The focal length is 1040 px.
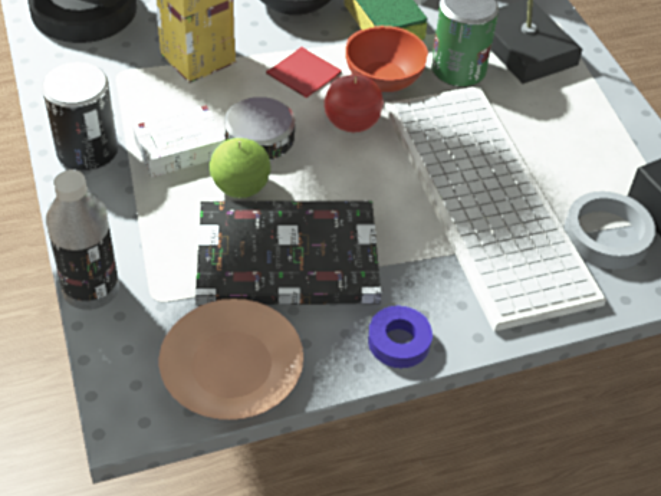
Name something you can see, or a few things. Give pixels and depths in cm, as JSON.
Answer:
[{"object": "keyboard", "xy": [492, 210], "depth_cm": 119.0}, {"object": "bowl", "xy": [387, 56], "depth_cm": 137.2}]

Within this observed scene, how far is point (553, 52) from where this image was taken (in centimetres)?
135.6

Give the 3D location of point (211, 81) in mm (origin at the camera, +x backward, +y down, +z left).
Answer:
(-1339, -216, 153)

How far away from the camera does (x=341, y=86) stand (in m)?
1.25

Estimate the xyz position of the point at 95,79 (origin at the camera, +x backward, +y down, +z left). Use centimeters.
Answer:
(-116.9, -19.0, 26.5)

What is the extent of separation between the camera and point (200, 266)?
111.8 cm

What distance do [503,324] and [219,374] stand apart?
11.82 inches

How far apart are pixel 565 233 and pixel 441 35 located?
31.1 centimetres

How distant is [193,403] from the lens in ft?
3.33

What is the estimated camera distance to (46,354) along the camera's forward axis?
194.5 cm

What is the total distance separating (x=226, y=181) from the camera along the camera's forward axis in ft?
3.84

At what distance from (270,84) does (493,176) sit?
320 millimetres

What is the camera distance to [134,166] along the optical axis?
48.64 inches

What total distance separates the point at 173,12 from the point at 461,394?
0.96 m

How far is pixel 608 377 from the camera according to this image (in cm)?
196.2
